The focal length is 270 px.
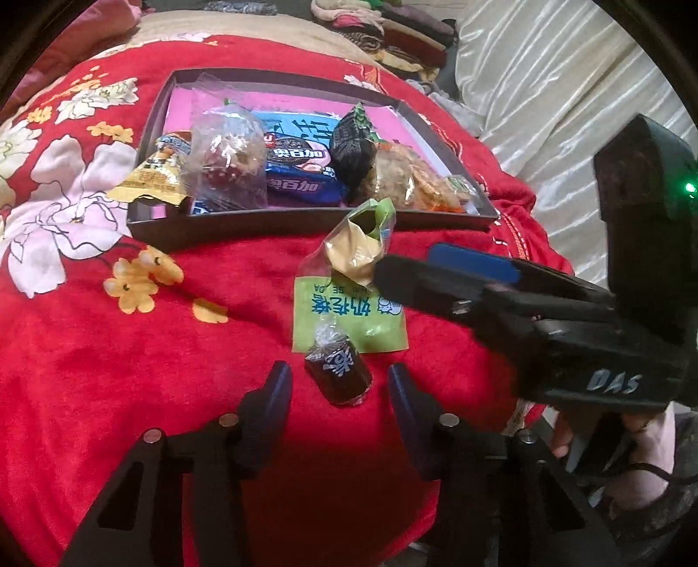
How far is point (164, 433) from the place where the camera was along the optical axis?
0.064m

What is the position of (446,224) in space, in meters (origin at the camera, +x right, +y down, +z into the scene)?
(0.082, -0.059, 0.198)

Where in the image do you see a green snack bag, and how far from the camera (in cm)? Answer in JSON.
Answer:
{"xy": [349, 310], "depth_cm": 15.2}

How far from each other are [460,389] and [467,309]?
107 millimetres

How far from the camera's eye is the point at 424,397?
9.2 centimetres

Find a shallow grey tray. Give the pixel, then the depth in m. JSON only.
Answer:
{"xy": [306, 220], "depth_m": 0.135}

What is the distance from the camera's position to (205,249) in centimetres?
11.5

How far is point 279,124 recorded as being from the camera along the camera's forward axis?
20.5cm

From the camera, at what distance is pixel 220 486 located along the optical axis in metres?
0.049

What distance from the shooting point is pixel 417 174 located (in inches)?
7.98

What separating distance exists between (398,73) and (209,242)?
1757 millimetres

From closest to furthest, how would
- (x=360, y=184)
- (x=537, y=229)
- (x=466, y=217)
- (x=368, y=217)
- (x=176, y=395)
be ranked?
(x=176, y=395)
(x=368, y=217)
(x=360, y=184)
(x=466, y=217)
(x=537, y=229)

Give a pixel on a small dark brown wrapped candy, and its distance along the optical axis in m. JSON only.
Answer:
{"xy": [338, 375], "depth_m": 0.121}

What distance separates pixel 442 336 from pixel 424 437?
0.370ft

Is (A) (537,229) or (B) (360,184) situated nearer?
(B) (360,184)

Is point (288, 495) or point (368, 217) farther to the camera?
point (368, 217)

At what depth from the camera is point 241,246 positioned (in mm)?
125

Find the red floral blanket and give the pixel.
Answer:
(109,349)

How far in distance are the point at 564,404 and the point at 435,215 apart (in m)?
0.155

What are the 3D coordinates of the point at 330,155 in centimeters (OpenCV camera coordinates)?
(-0.9, -9.8, 16.5)

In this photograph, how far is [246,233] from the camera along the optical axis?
0.407 feet
